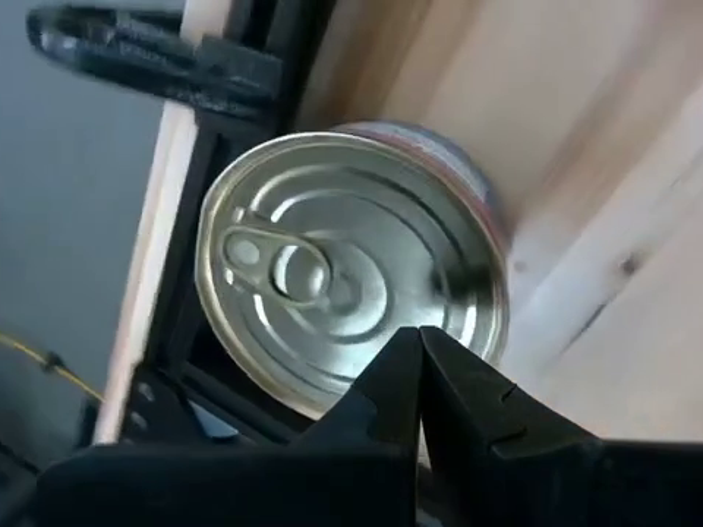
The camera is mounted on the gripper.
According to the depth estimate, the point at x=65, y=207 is 1.409 meters from the camera.
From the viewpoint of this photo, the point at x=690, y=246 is 0.126 meters away.
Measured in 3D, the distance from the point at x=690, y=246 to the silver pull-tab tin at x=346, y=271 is 0.096 meters.
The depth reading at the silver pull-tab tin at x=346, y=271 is 0.128 meters.
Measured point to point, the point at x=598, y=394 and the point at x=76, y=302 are 1.720 meters apart.
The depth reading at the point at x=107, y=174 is 1.290 meters.
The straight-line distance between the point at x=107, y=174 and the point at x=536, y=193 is 1.366 meters.
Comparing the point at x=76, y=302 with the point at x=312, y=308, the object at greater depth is the point at x=76, y=302.
